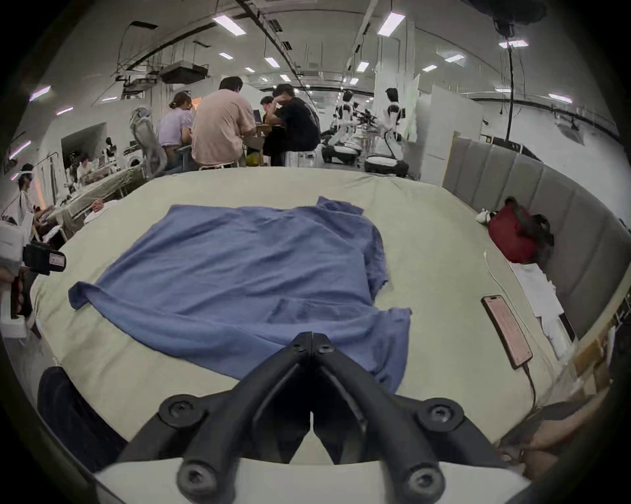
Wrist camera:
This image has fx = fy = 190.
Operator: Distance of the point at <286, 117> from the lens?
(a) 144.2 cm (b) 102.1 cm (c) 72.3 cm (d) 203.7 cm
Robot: a
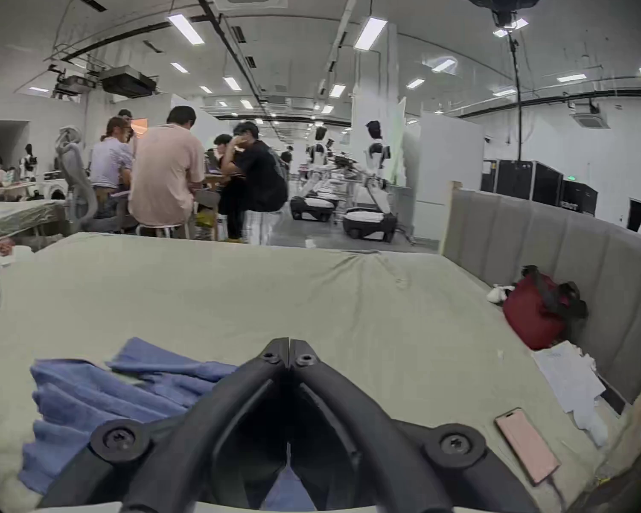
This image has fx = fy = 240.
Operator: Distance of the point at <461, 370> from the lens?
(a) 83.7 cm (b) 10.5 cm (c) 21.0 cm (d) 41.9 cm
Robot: d
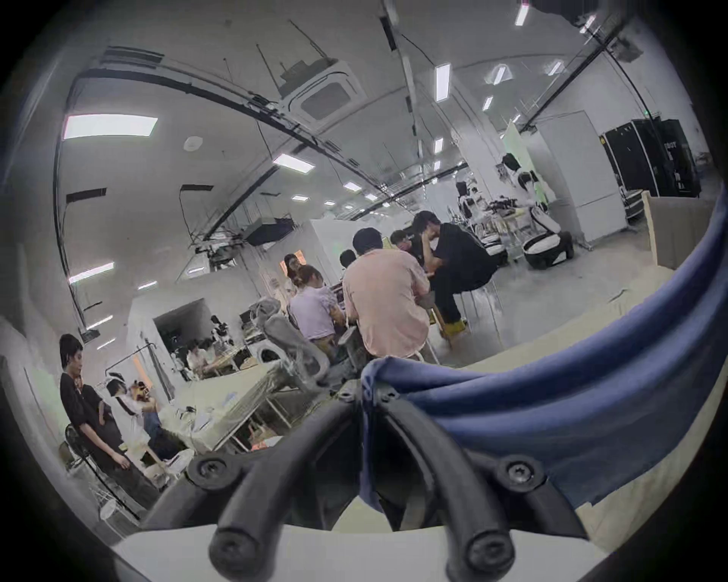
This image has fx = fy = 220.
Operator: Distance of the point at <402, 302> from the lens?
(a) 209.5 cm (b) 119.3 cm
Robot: b
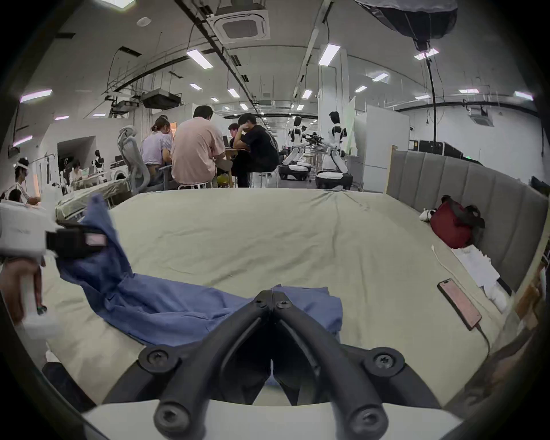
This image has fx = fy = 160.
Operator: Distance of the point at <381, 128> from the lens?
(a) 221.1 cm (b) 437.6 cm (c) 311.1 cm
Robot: a
